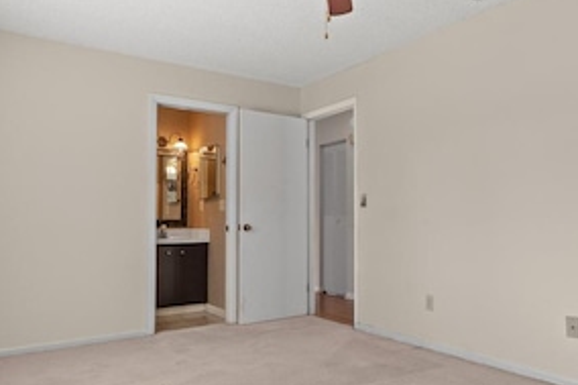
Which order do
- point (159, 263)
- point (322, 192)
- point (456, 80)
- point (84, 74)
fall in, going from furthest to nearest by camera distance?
point (322, 192) → point (159, 263) → point (84, 74) → point (456, 80)

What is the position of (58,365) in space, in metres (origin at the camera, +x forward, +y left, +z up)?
(3.62, 1.57, -1.22)

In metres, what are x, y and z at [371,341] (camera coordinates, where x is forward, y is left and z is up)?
(4.16, -0.70, -1.26)

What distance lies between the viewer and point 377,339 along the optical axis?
4243 millimetres

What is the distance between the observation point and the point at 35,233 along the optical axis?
4.23m

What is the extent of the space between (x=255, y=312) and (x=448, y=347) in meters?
2.07

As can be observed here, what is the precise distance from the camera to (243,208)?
5143 millimetres

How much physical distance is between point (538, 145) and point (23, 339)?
397 cm

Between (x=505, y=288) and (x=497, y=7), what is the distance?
6.21ft

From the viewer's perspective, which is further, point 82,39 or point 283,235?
point 283,235

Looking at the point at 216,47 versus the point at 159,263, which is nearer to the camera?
the point at 216,47

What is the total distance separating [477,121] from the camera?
365cm

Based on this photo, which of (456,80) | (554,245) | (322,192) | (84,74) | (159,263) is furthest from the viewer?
(322,192)

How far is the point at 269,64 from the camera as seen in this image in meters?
4.93

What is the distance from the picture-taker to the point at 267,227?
525cm

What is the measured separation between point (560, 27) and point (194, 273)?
14.5ft

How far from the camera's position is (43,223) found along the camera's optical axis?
4.27m

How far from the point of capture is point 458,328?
3.62 meters

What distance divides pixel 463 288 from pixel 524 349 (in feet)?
2.08

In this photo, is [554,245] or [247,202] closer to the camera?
[554,245]

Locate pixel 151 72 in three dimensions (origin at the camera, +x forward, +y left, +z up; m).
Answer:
(4.83, 1.15, 0.99)

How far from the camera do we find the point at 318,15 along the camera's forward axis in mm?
3814

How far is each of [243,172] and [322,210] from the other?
243 cm
